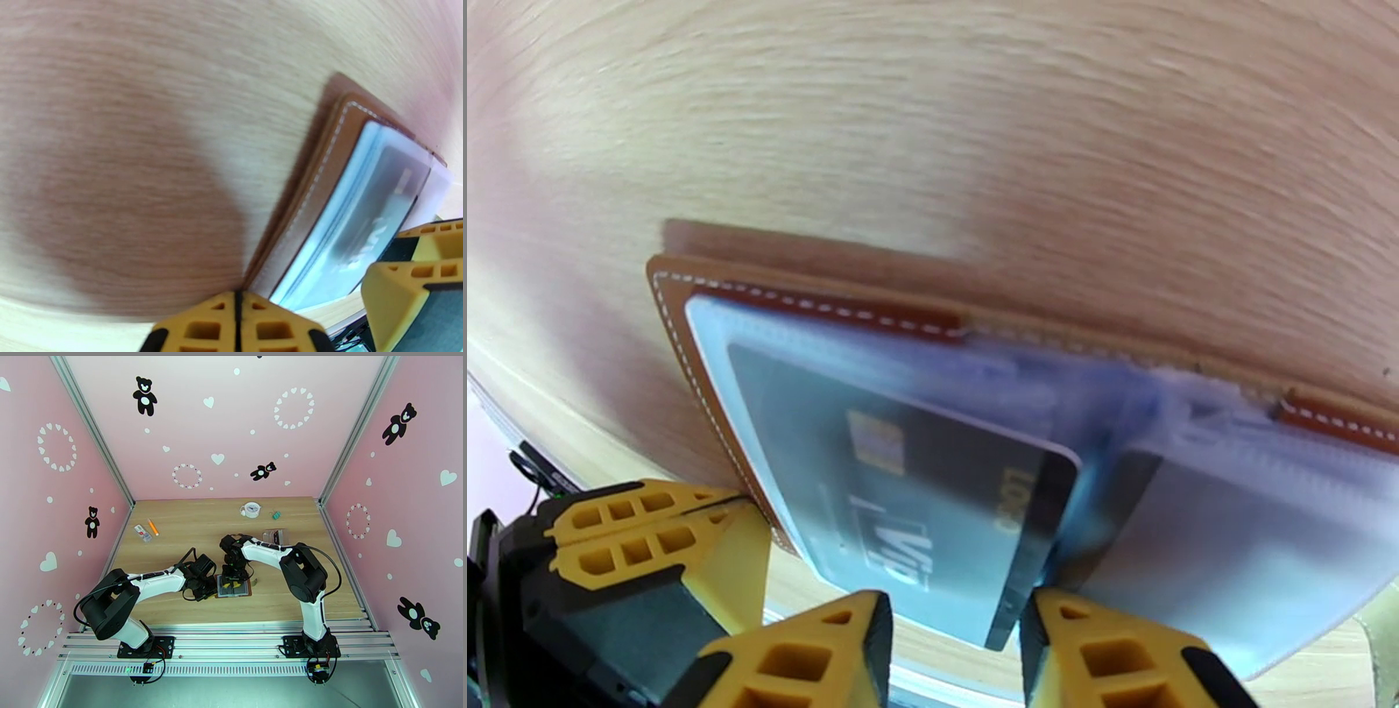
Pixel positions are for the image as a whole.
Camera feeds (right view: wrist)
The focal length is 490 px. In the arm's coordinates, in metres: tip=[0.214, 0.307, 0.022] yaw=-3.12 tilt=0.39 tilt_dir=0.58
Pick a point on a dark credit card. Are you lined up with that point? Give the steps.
Dark credit card: at (910, 490)
Spot straight below the gripper: (966, 589)
Gap right in the image ≈ -0.010 m
Gap up in the image ≈ 0.030 m
Image right, in the arm's axes = (cos(yaw), sin(yaw)) = (cos(-3.12), sin(-3.12)) = (-1.000, -0.022)
Image up, in the arm's axes = (-sin(yaw), cos(yaw)) = (0.022, -1.000)
Move = gap right × image right + gap up × image up = -0.010 × (-1.000, -0.022) + 0.030 × (0.022, -1.000) = (0.011, -0.030) m
New position = tip + move = (0.214, 0.307) + (0.011, -0.030) = (0.225, 0.277) m
Length of the move = √(0.011² + (-0.030)²) = 0.032 m
Lined up (within 0.02 m)? 0.032 ≥ 0.02, so no
